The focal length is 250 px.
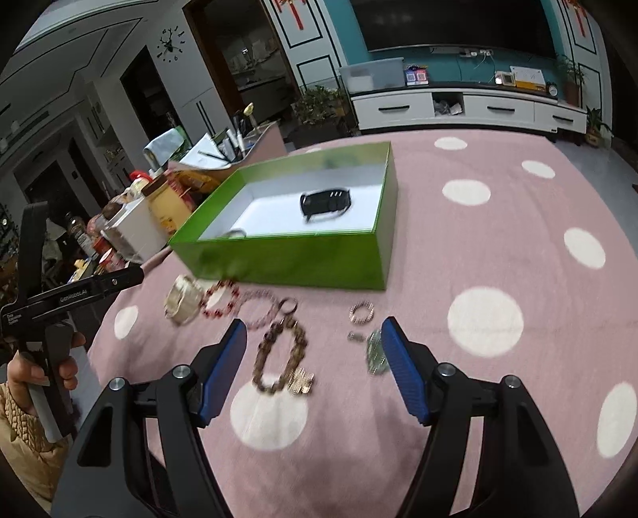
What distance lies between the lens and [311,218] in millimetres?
355

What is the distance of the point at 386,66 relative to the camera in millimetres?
1297

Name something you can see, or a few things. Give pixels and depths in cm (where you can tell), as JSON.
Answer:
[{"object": "small sparkly ring", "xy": [362, 313]}, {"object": "brown bead bracelet", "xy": [279, 359]}, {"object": "pink spotted cloth", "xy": [499, 223], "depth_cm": 23.7}, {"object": "pinkish bead bracelet", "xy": [259, 309]}, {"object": "greenish pendant", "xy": [375, 353], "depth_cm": 18.6}]

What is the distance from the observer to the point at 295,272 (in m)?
0.247

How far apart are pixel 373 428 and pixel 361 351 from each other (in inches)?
2.65

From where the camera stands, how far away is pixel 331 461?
132mm

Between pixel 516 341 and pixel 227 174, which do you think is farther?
pixel 227 174

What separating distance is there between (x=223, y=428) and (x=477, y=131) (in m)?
0.693

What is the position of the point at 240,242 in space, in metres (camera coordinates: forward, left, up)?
(0.236, 0.078, 0.017)

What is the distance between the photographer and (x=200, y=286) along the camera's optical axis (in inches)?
12.84

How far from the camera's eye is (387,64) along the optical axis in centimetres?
127.8

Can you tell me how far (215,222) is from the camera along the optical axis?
37.6 cm

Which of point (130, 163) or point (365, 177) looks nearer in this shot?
point (365, 177)

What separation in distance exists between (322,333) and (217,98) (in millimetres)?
2906

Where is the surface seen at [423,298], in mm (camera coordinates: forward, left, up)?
(210, -97, -36)

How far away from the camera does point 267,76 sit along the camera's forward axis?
3.249 m

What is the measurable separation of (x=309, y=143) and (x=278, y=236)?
1799 millimetres

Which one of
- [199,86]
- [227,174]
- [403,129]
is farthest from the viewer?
[199,86]
